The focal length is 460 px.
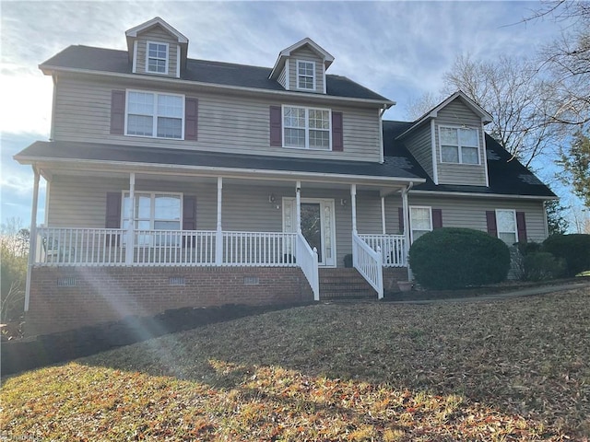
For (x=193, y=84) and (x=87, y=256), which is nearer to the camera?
(x=87, y=256)

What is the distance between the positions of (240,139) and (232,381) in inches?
372

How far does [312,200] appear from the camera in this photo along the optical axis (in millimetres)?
14312

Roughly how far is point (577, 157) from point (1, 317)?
1630cm

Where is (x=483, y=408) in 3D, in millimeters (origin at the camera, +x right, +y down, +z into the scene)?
(1601, 1593, 3914)

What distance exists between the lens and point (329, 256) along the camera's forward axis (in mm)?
14250

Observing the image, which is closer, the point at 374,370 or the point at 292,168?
the point at 374,370

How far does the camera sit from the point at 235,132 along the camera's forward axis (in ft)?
45.3

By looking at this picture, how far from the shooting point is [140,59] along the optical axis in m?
13.4

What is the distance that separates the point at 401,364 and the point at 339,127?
10.5m

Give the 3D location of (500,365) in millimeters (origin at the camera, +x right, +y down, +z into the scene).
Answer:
(2121, 1492, 4766)

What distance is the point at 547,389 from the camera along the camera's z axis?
13.4ft

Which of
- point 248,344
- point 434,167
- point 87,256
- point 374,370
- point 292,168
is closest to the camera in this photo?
point 374,370

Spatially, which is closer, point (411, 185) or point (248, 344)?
point (248, 344)

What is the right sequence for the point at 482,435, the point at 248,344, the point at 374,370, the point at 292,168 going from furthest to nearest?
the point at 292,168, the point at 248,344, the point at 374,370, the point at 482,435

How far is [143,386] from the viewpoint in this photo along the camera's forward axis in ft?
19.6

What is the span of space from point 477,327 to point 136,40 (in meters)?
12.1

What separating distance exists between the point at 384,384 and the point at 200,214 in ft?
31.0

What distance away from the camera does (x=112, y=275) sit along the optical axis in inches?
414

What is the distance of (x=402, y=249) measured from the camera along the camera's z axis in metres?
13.3

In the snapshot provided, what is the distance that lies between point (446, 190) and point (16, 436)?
1325 centimetres

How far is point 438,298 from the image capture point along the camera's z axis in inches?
415

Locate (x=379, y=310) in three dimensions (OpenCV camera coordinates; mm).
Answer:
(1539, 1640, 8406)
